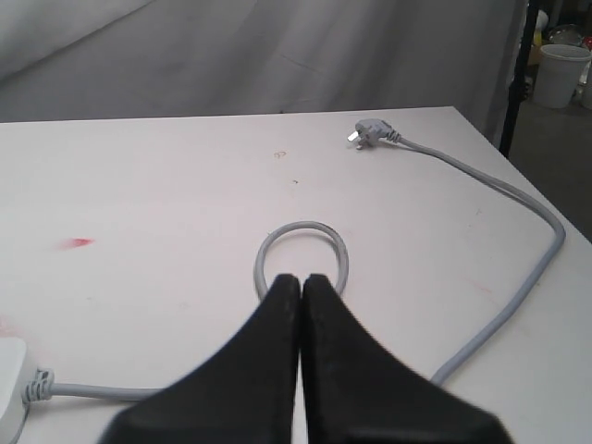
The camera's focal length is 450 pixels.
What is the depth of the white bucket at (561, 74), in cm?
259.5
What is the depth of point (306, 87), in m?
0.976
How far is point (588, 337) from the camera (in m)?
0.342
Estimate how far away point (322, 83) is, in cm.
97.2
